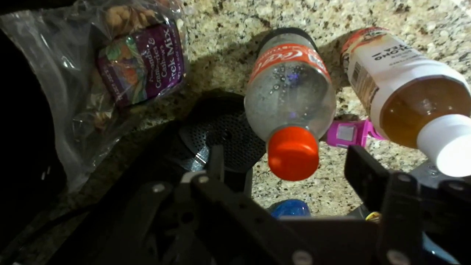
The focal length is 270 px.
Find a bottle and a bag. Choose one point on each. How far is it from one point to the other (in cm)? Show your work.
Bottle: at (411, 90), depth ~ 18.6 cm
Bag: at (102, 47), depth ~ 23.5 cm
Gap across the image ~ 24.1 cm
Depth gap = 23.5 - 18.6 = 4.9 cm
Straight-line distance = sqrt(gap across the image**2 + depth gap**2) = sqrt(24.1**2 + 4.9**2) = 24.6 cm
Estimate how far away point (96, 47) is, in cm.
22.8
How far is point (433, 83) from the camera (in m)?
0.181
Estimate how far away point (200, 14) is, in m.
0.328
